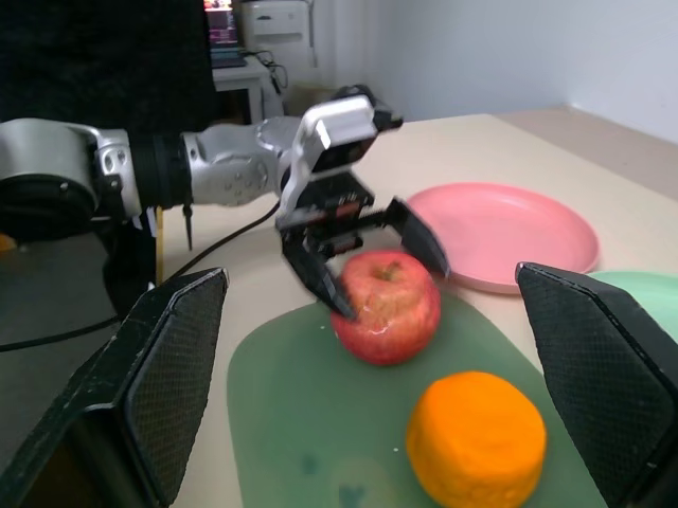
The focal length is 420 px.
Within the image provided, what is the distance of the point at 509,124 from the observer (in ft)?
2.585

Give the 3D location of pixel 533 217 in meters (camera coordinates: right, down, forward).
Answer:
(0.222, -0.040, 0.461)

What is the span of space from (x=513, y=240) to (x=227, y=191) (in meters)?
0.290

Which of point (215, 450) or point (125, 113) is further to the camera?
point (125, 113)

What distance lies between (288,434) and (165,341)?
21.9cm

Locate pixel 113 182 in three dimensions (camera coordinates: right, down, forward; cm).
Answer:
(-15.5, -5.0, 29.2)

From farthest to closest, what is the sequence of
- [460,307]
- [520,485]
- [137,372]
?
[460,307] → [520,485] → [137,372]

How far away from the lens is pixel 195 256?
1.373ft

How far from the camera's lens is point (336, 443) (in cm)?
25.5

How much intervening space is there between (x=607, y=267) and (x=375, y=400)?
0.886 feet

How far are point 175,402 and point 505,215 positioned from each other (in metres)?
0.462

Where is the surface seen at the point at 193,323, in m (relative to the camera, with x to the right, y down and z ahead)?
(-0.027, 0.013, 0.079)

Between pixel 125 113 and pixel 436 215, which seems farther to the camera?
pixel 125 113

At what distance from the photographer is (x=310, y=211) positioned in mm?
300

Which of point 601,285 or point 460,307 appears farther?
point 460,307

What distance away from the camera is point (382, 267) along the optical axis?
0.924ft

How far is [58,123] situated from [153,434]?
0.292 m

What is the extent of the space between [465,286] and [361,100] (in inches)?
7.53

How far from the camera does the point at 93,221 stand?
30.1 cm

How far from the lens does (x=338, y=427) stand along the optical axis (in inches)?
10.41

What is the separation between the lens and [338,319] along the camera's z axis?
27.7cm

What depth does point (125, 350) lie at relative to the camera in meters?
0.063

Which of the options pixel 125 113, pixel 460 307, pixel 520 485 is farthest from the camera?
pixel 125 113
